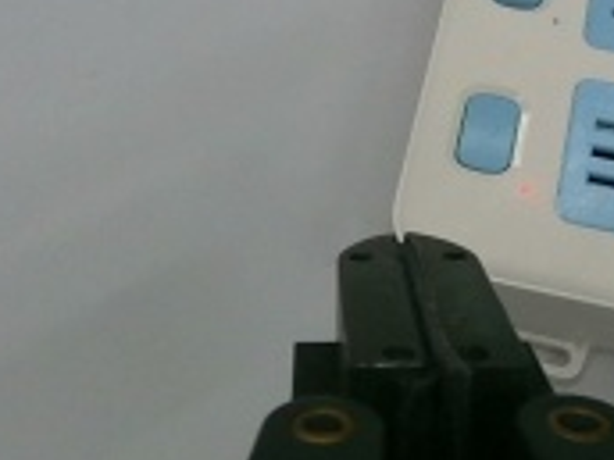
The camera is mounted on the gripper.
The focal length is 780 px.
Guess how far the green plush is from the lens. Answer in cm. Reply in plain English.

The camera can't see the green plush from here.

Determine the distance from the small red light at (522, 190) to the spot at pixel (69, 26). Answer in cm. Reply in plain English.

My estimate is 13.6 cm.

